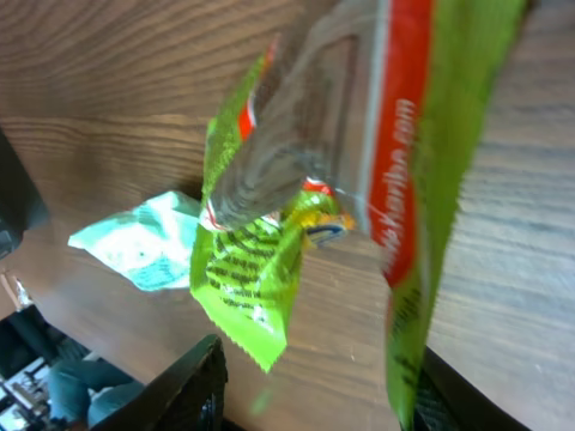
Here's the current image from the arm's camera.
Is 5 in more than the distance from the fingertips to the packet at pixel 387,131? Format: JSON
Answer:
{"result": true}
